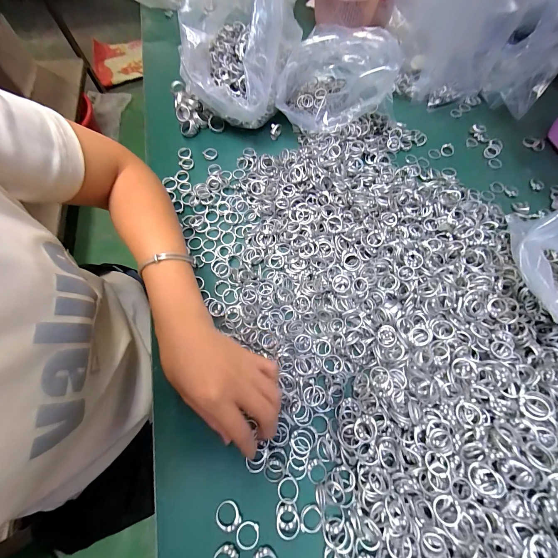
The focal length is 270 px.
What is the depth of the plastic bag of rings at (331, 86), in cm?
39.0
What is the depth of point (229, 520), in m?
0.245
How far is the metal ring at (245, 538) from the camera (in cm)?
24.2
